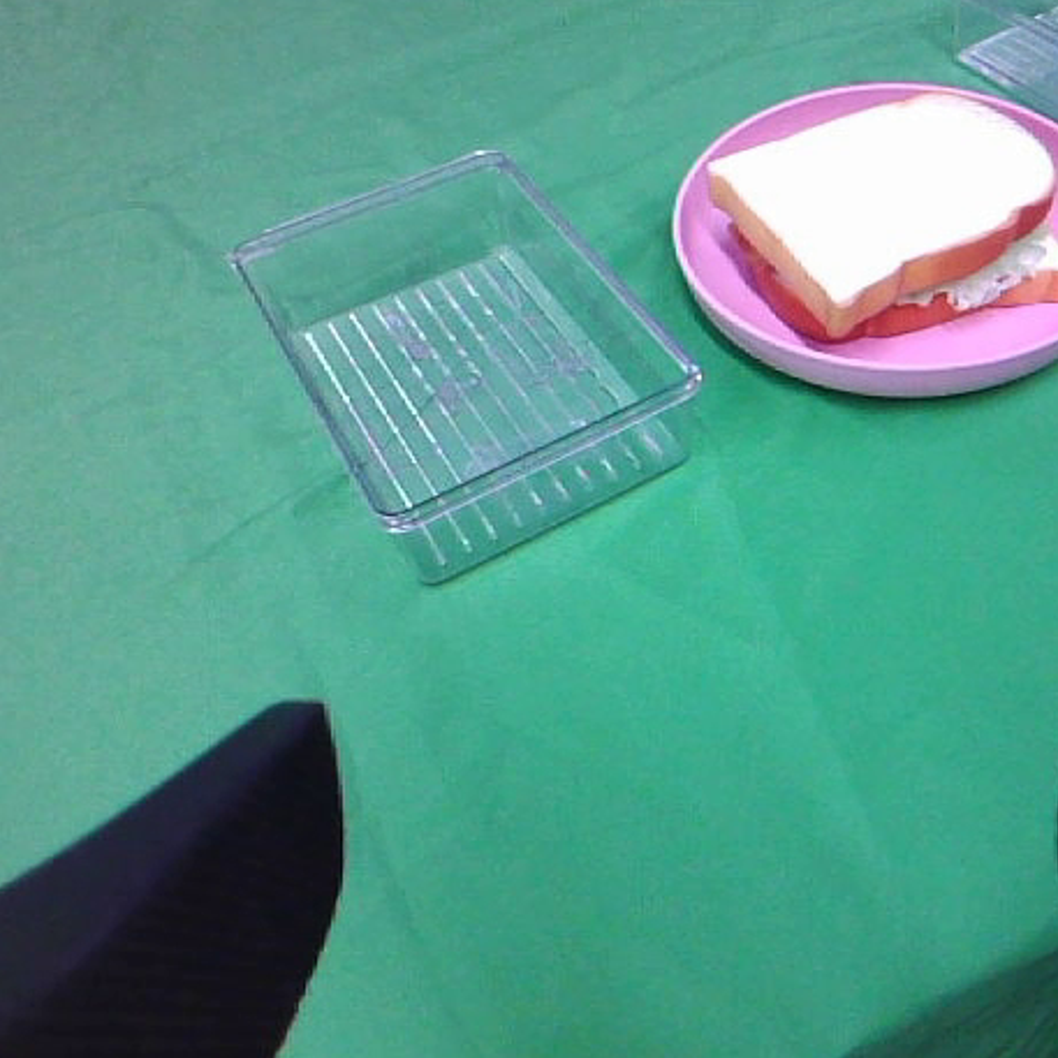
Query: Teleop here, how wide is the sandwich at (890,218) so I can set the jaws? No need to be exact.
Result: Close to 140 millimeters.
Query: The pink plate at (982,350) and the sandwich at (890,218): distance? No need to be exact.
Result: Best guess: 70 millimeters.
